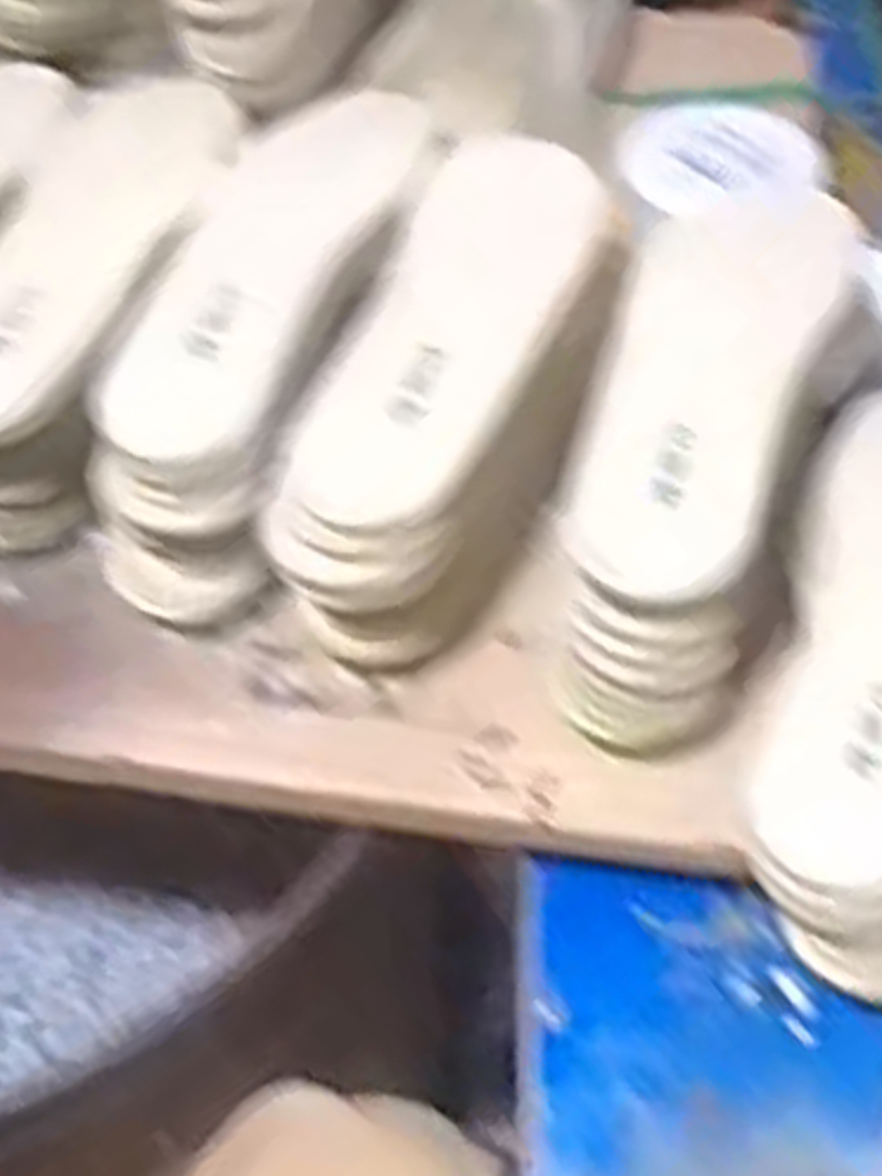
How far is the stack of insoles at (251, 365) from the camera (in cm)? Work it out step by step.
Edge pixels: (359, 92), (150, 618)
Real size ≈ 25.1 cm
Size in pixels = √((359 − 150)² + (618 − 92)²) = 566 px
Focal length ≈ 1610 px
Distance = focal length × real size / size in pixels = 1610 × 25.1 / 566 = 71.4 cm
